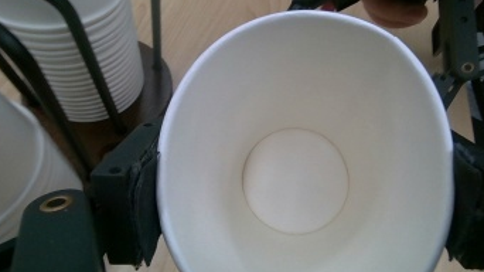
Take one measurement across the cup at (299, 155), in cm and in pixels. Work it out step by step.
Real span ≈ 7.1 cm
Edges: (160, 155), (450, 155)
Apparent span = 450 - 160 = 290 px
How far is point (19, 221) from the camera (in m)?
0.133
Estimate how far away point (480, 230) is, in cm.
6.6
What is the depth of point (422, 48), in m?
0.354
